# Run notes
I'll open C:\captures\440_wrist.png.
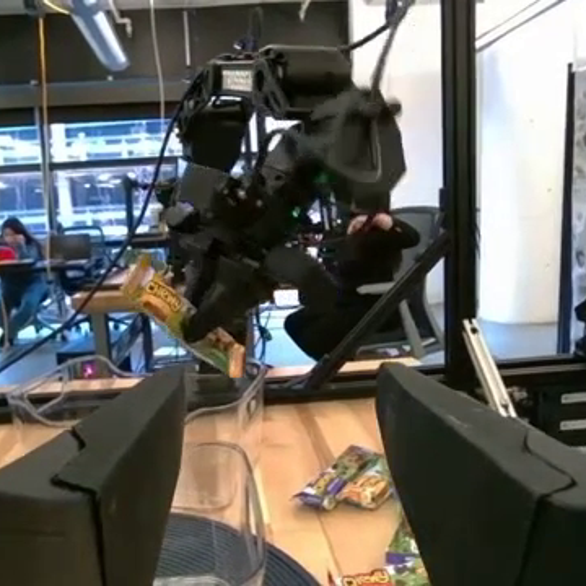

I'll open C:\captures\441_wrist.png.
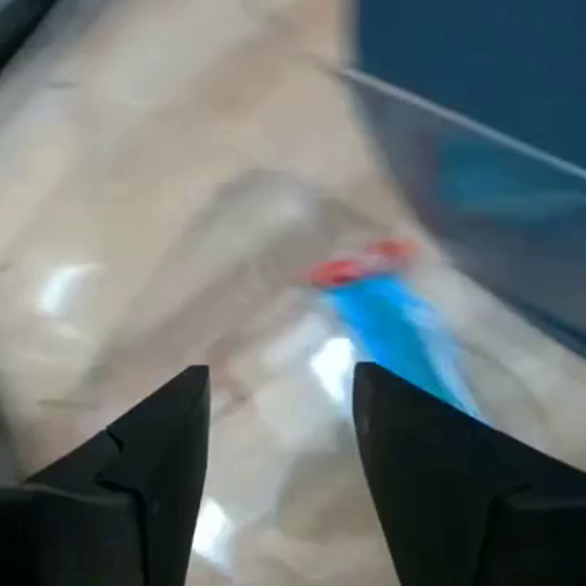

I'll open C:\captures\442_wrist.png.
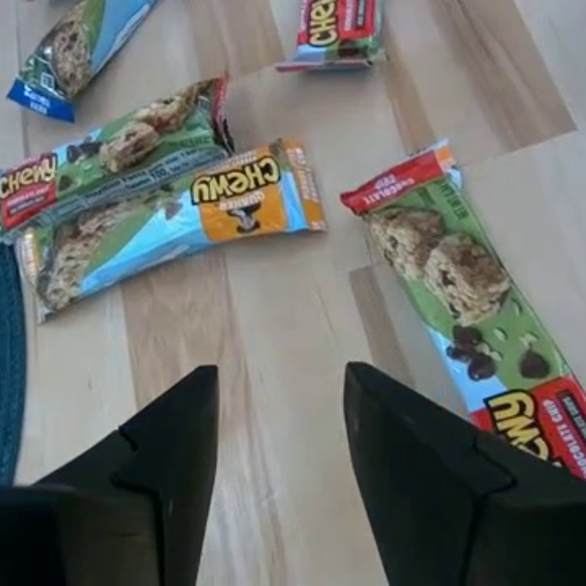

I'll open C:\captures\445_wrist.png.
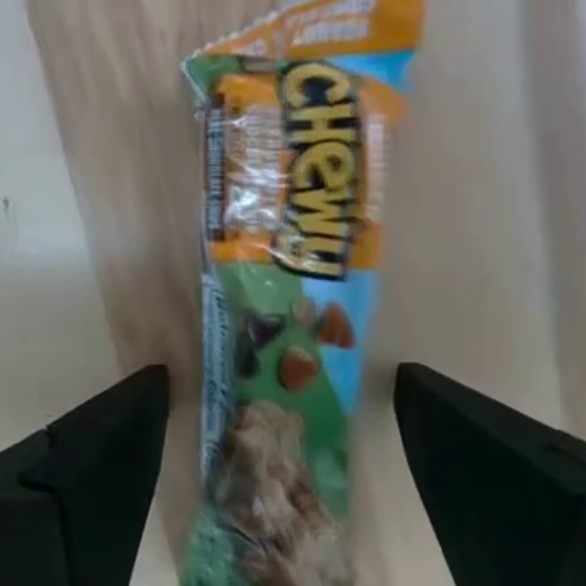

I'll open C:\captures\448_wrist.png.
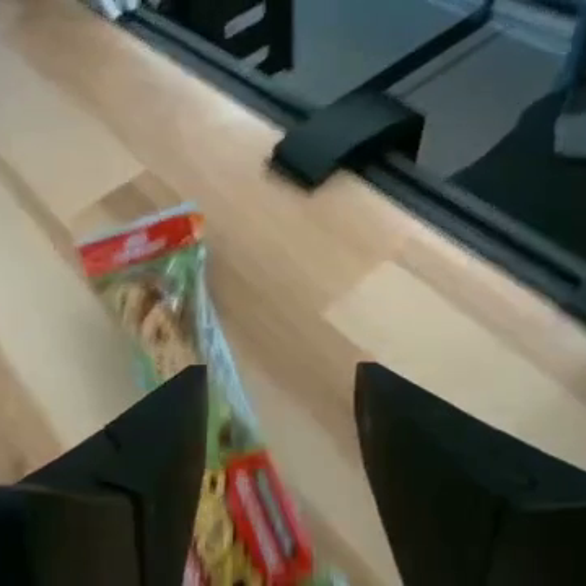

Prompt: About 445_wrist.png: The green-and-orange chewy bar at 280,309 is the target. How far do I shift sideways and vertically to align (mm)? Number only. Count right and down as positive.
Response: [-3, -23]

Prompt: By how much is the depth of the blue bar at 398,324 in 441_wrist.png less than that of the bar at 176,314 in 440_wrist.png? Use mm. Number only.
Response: 249

